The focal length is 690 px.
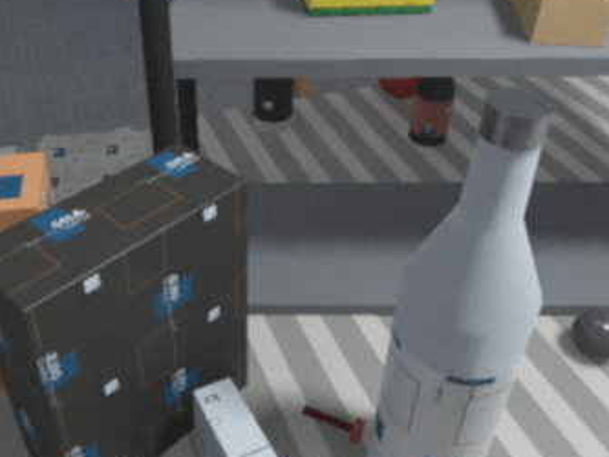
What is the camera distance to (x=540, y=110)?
0.324m

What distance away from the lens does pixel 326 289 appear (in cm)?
64.0

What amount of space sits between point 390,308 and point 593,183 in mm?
316

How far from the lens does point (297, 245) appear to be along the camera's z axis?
68.7cm

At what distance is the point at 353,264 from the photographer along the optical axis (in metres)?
0.670

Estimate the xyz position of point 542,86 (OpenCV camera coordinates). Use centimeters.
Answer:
(33.2, -20.0, 101.0)

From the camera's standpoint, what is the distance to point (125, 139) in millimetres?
830

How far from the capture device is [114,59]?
2399mm

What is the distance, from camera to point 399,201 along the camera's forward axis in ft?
2.472

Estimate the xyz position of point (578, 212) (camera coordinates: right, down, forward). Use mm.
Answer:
(284, -16, 754)

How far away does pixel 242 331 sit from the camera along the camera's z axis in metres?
0.519

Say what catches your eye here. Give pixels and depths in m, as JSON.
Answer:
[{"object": "ball", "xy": [598, 333], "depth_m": 0.588}]

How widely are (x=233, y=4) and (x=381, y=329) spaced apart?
30.7cm
